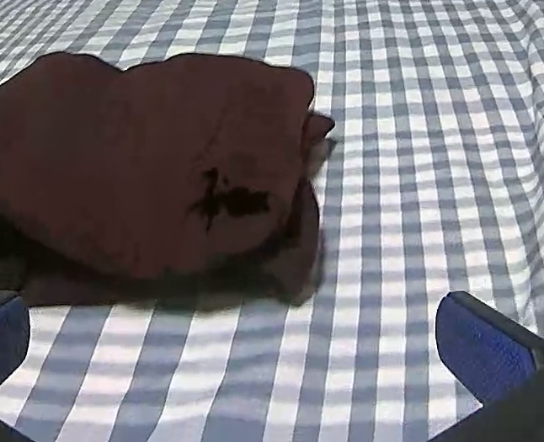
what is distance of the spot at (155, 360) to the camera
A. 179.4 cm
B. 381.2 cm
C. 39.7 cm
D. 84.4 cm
C.
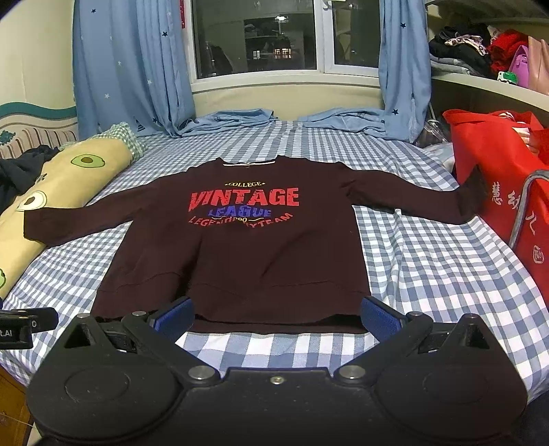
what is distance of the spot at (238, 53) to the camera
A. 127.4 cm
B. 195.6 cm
A.
